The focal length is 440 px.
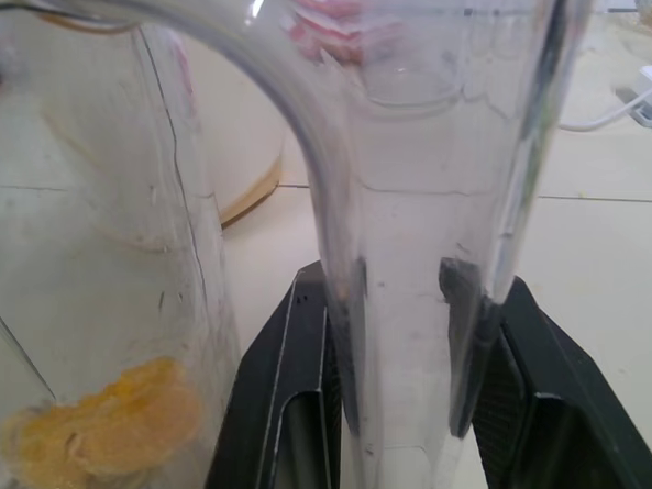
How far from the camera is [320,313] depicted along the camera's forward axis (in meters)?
0.071

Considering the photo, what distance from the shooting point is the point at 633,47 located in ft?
1.408

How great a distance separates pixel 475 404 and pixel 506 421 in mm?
11

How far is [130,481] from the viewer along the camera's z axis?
0.099m

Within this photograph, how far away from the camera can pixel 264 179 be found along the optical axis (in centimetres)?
26.9

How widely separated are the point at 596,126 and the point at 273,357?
13.95 inches

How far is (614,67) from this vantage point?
344mm

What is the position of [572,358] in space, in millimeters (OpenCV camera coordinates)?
(37, 17, 64)

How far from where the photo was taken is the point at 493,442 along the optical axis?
0.069m

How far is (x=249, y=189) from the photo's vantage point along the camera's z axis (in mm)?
259

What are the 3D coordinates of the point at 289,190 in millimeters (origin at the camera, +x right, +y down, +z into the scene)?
(-23, -34, 275)

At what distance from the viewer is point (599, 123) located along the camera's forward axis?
32.9 centimetres

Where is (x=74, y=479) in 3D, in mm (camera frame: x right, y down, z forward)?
(-56, 52, 95)

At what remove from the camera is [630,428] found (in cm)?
6.0
